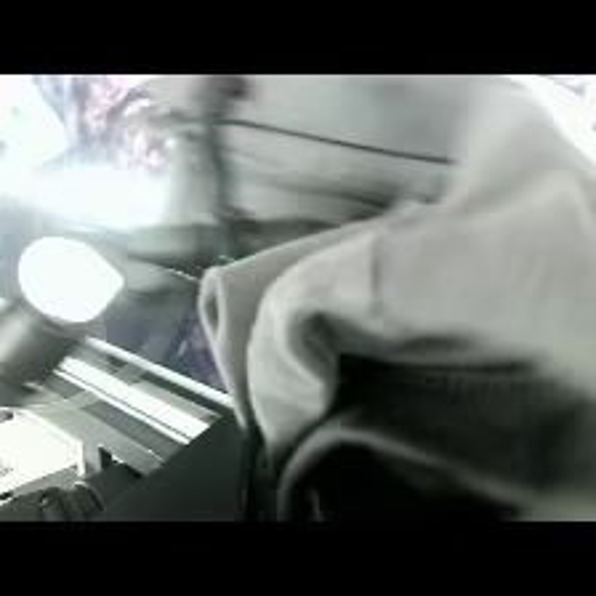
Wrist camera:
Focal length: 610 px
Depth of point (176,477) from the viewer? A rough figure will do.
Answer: It's about 11 centimetres away.
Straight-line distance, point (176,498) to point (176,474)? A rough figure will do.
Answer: About 1 centimetre, straight-line.
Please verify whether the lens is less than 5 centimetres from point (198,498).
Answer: no
